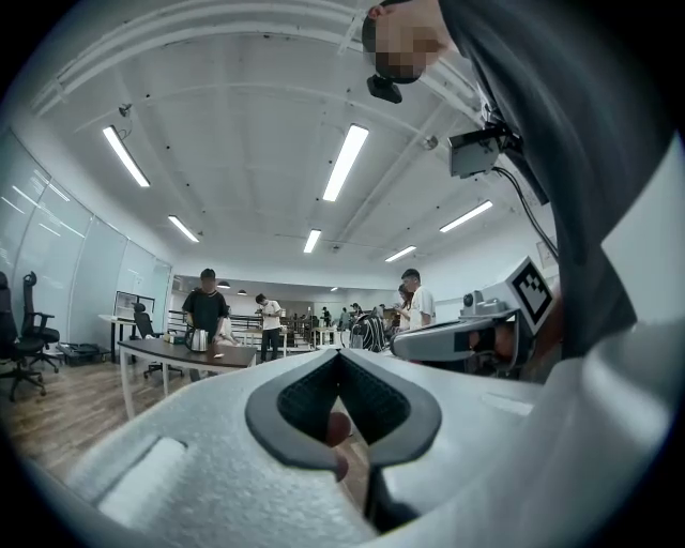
<question>which of the kettle at (198, 341) and the surface at (217, 363) does the camera see from farther away</question>
<answer>the kettle at (198, 341)</answer>
<question>Checking: how far is the surface at (238, 290) from my camera right now in m?</question>
<answer>approximately 6.20 m</answer>
<question>What's the range from the camera to the surface at (240, 210) in m?</question>
<answer>approximately 3.84 m</answer>
<question>camera to the surface at (378, 219) distance pls
[m]</question>
<answer>approximately 4.01 m</answer>
